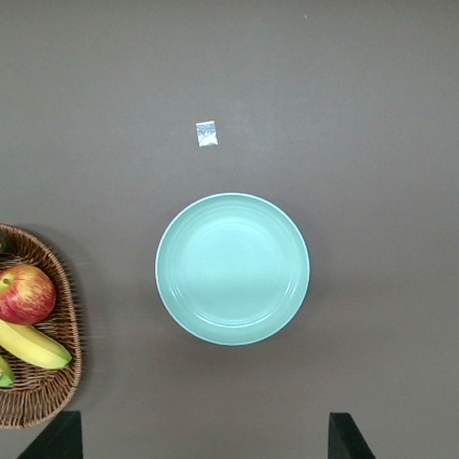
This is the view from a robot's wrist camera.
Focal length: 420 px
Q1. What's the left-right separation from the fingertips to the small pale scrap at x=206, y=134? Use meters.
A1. left 0.024

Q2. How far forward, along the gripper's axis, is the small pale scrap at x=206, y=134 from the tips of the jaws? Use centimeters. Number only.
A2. 38.7

